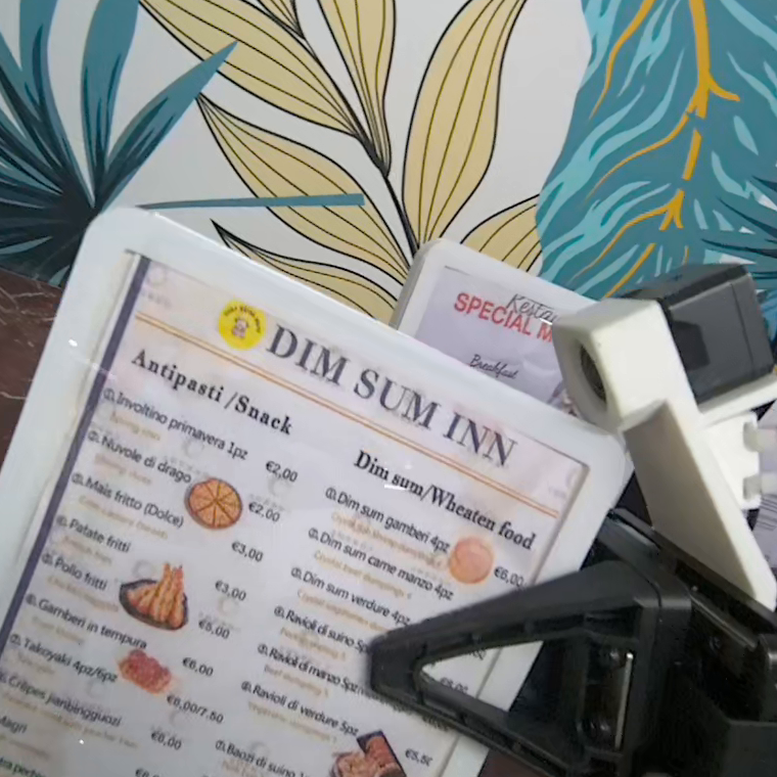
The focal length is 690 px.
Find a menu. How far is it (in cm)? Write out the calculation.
Position in the image: (288, 499)
Endpoints: (29, 536), (456, 745)
Span in pixels = sqrt((456 - 29)^2 + (745 - 536)^2) = 475 px
True span ≈ 14.3 cm
Distance = focal length * true span / span in pixels = 690 * 14.3 / 475 = 20.8 cm
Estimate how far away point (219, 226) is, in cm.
58.6
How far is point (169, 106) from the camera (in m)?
0.529
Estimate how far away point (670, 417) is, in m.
0.184
